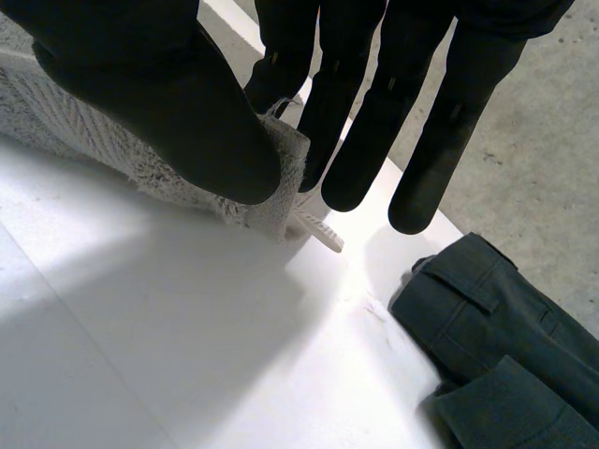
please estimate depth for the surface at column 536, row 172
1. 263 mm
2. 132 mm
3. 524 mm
3.
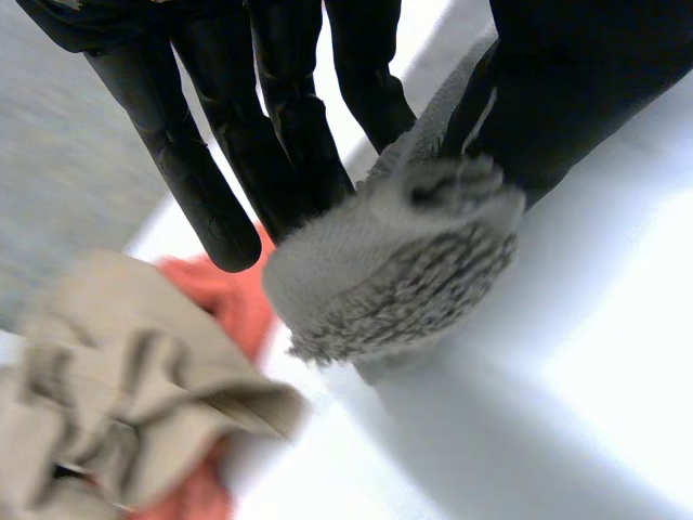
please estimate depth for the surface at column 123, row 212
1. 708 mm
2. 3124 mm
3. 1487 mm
1.
